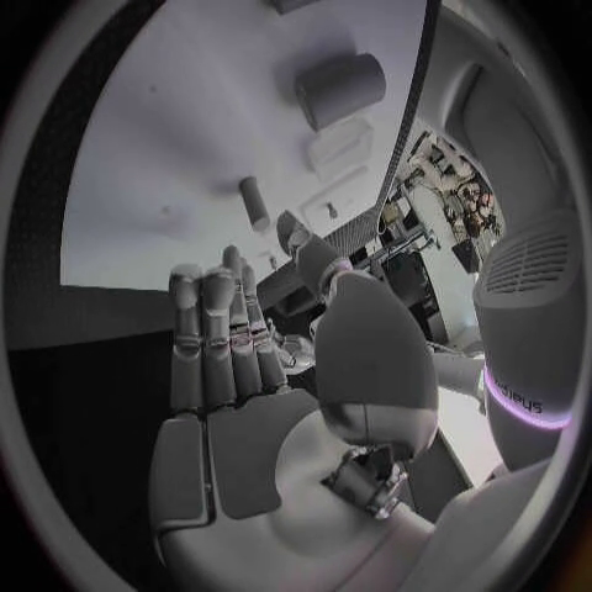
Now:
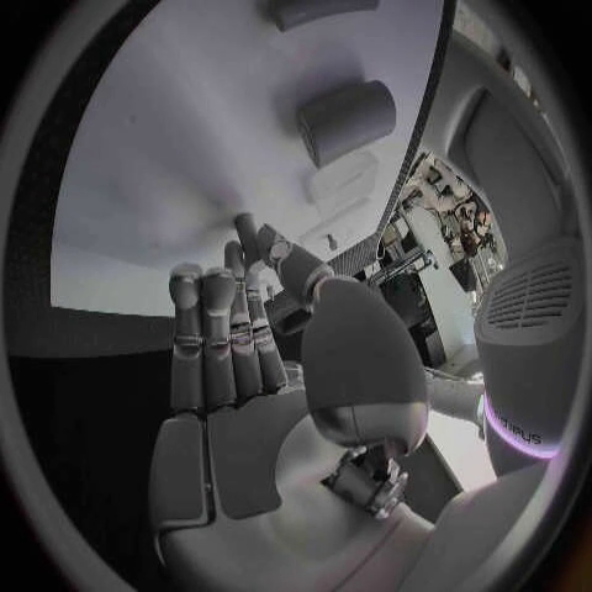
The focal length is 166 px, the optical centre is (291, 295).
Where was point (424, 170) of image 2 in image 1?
[427, 150]
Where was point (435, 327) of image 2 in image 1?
[438, 308]
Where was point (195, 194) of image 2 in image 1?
[204, 158]
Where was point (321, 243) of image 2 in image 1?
[321, 211]
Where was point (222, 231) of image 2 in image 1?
[228, 198]
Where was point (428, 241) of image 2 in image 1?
[430, 220]
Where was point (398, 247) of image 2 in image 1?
[400, 225]
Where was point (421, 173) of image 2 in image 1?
[423, 152]
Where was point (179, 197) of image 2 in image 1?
[190, 162]
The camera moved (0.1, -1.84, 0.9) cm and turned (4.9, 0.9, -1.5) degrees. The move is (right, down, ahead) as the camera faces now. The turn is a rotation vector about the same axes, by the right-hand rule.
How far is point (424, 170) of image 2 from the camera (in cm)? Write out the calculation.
Same point in image 1: (427, 150)
Lens distortion: too large to triangulate
Estimated depth ≈ 151.3 cm
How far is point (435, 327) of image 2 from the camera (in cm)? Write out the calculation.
Same point in image 1: (438, 308)
Lens distortion: too large to triangulate
Estimated depth ≈ 246.3 cm
